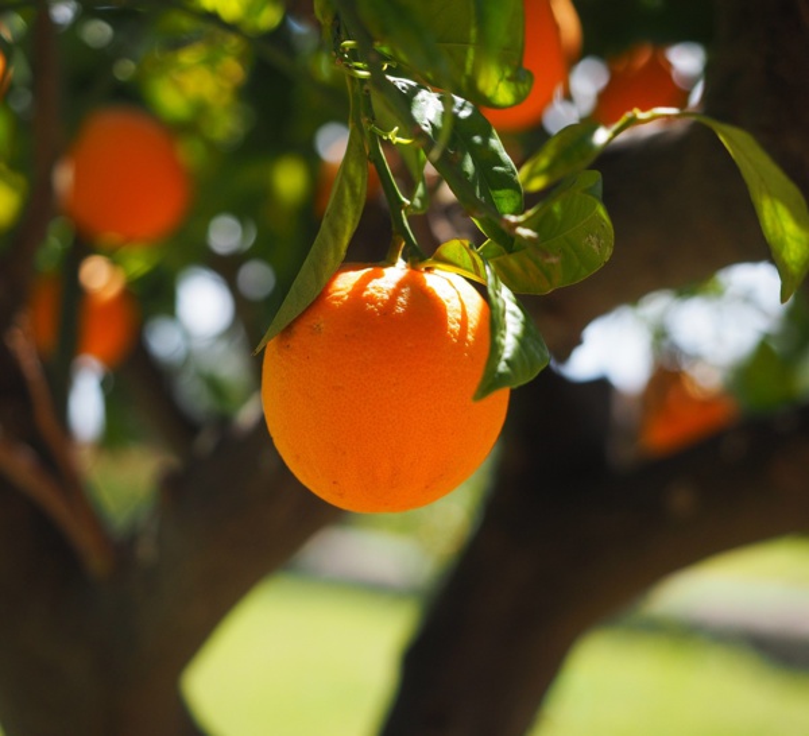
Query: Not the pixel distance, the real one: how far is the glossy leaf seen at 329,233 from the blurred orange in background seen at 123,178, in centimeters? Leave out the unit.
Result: 54.0
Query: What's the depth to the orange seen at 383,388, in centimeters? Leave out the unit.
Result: 45.4
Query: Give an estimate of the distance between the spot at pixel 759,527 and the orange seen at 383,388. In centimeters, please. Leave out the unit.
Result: 51.3
